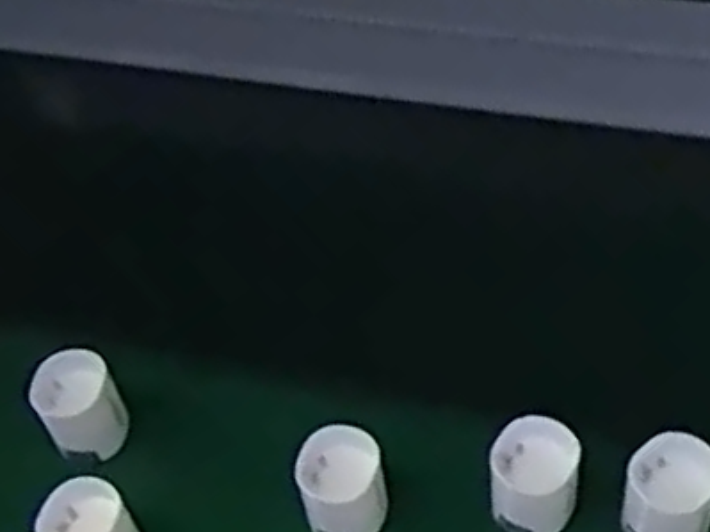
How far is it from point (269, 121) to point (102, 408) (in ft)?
0.754

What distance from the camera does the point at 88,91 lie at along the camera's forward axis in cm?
63.0

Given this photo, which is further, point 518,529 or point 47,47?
point 47,47

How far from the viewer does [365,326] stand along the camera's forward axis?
0.599 metres

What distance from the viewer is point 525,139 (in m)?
0.582

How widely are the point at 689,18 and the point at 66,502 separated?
1.234 feet

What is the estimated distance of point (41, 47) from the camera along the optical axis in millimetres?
607

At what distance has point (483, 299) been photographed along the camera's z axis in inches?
24.03

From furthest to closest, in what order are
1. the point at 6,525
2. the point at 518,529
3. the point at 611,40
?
the point at 611,40
the point at 6,525
the point at 518,529

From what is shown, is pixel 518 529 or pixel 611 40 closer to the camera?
pixel 518 529

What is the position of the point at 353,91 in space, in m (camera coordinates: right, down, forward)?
(-0.001, -0.087, 0.578)

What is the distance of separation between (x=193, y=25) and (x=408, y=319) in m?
0.188

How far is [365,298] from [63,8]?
224 mm

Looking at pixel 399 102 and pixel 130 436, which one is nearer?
pixel 130 436

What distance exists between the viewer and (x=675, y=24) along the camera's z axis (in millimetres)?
566

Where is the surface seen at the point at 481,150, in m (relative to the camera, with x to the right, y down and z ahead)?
(0.065, -0.059, 0.587)

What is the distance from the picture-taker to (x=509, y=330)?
622 mm

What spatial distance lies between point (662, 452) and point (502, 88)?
242mm

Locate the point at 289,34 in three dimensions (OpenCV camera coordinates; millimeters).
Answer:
(-33, -116, 580)

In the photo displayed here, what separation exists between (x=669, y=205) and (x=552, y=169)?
0.067 meters

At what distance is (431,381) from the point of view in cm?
62.3

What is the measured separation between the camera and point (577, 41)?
22.52 inches

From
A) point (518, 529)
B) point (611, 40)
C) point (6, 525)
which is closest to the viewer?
point (518, 529)
